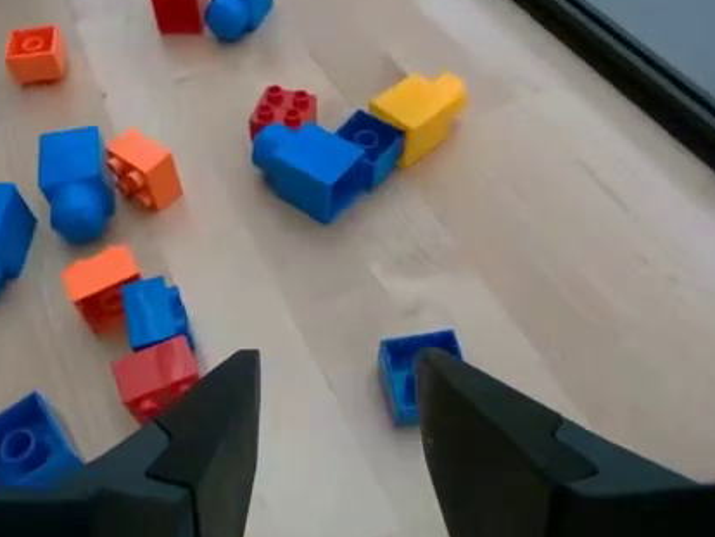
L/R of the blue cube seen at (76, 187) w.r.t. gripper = left
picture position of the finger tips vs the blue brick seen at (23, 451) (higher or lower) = higher
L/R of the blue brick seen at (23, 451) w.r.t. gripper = left
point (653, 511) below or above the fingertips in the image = below
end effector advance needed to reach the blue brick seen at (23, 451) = 9 cm
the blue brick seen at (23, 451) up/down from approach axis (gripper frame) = down: 9 cm
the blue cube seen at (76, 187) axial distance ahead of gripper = 18 cm
